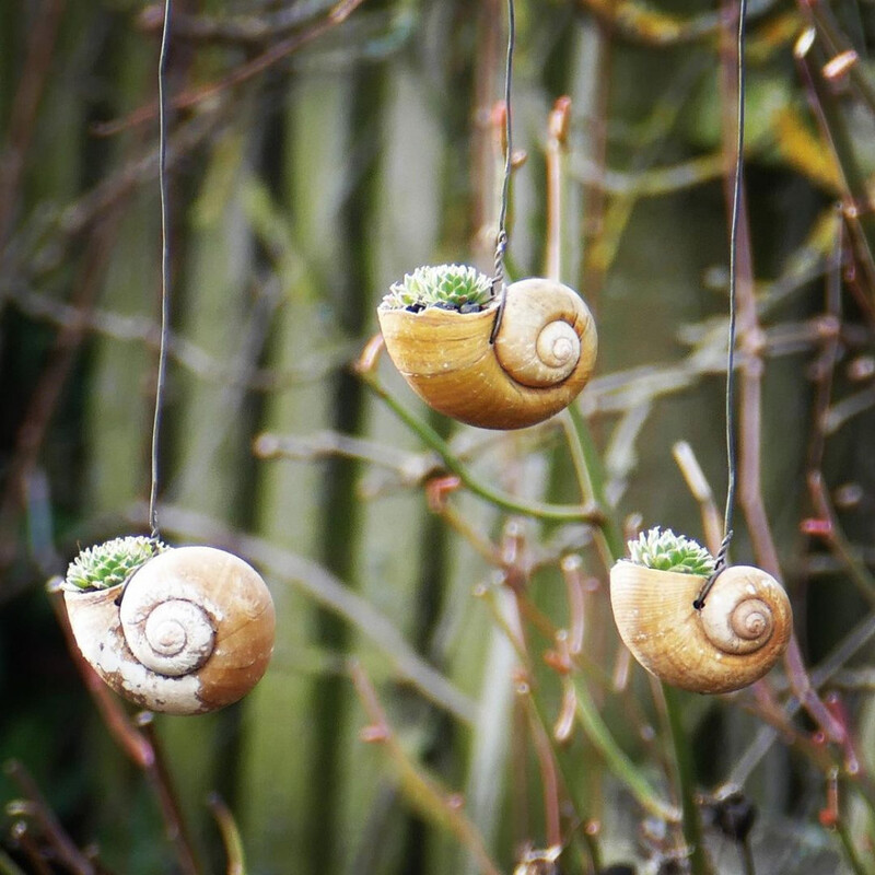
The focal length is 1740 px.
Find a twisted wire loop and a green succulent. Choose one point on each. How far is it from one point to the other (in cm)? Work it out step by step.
Twisted wire loop: pixel (715, 572), depth: about 32.7 cm
Green succulent: pixel (440, 288), depth: about 32.6 cm
Difference in the image plane: about 7.4 cm
Depth difference = 32.7 - 32.6 = 0.1 cm
Straight-line distance = sqrt(difference in the image plane^2 + depth difference^2) = sqrt(7.4^2 + 0.1^2) = 7.4 cm
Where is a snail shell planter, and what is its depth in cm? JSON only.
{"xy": [480, 361], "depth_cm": 32.4}
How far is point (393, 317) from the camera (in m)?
0.325
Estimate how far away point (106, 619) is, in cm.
33.3
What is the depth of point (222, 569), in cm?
32.7
